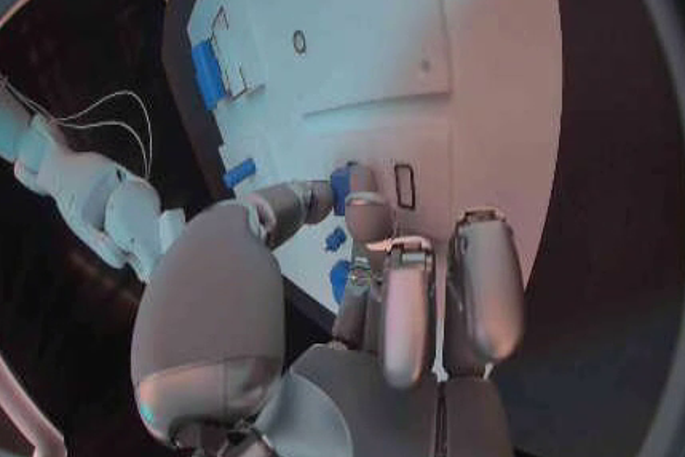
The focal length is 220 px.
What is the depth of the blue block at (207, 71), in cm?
21.0
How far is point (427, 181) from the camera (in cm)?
10.9
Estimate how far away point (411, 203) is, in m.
0.122
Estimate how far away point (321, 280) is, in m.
0.283
